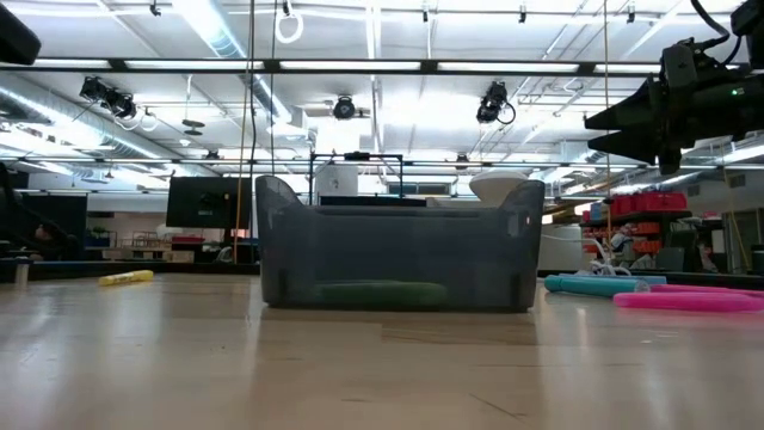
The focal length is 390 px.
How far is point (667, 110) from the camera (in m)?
0.38
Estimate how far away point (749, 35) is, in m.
0.40
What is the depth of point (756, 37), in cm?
39.4
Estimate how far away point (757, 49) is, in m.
0.39
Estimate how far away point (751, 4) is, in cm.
39.7
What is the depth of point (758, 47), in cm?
39.2
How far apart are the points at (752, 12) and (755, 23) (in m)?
0.01
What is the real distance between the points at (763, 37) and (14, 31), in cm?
61.0
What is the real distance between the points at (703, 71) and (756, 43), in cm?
4.6
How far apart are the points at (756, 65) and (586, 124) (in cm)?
16.8
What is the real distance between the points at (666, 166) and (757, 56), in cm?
13.4
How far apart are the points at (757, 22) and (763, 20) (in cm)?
0.5
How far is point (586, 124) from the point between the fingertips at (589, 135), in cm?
2.8
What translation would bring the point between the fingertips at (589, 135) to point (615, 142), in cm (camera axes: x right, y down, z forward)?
3.5, 0.8, 0.4
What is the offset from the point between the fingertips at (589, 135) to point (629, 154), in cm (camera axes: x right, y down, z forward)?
4.7, 2.4, -0.5
